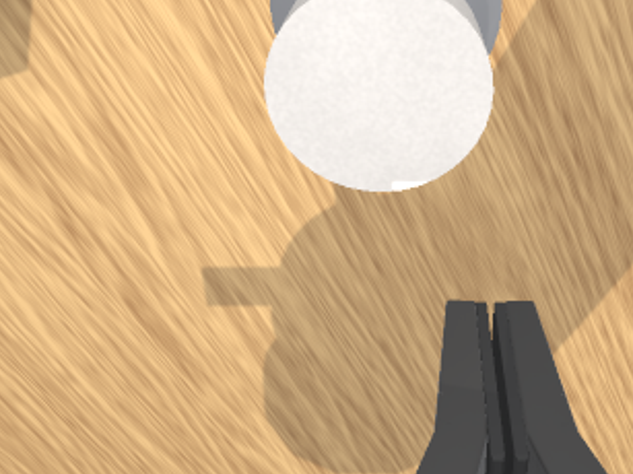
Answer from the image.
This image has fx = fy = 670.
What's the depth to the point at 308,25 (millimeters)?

82

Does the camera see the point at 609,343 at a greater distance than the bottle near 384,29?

yes

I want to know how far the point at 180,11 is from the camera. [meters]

0.214

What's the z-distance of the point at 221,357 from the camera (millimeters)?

297

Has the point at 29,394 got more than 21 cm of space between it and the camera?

yes

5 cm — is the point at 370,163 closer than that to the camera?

no

